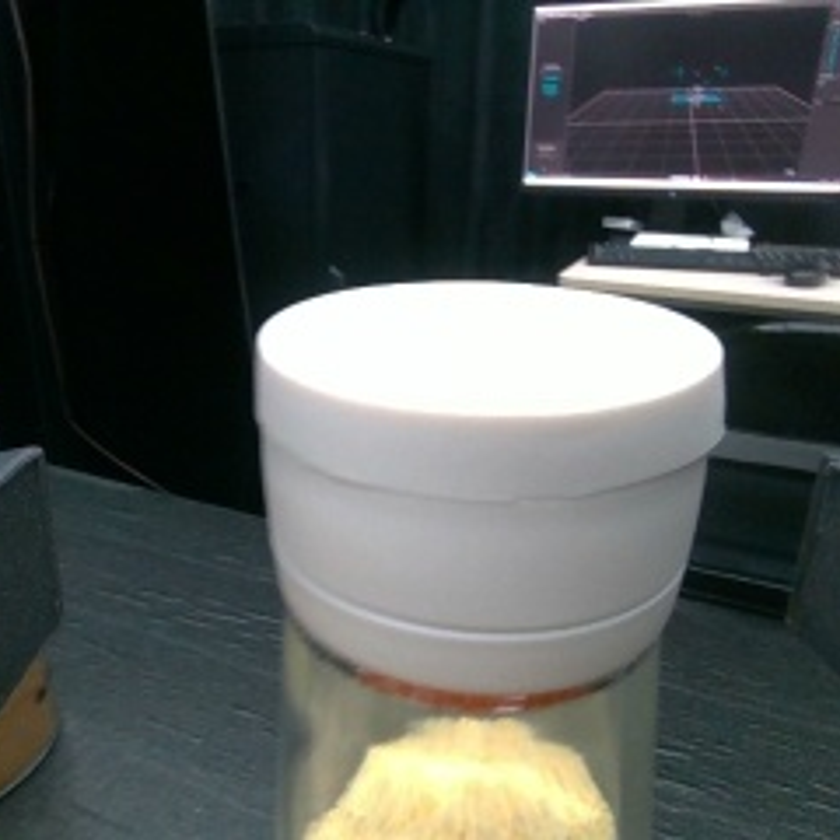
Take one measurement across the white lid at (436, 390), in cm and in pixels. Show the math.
Actual size ≈ 5.2 cm
Edge pixels: (257, 390), (722, 390)
Size in the image = 722 − 257 = 465 px
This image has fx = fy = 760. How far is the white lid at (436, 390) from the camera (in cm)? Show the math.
Distance from the camera = focal length × actual size ÷ size in the image = 760 × 5.2 ÷ 465 = 8.5 cm
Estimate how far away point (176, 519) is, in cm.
33.3
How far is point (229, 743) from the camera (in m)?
0.212
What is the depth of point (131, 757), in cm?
20.8
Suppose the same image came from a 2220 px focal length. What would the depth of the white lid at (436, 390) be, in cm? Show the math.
Distance from the camera = focal length × actual size ÷ size in the image = 2220 × 5.2 ÷ 465 = 24.8 cm
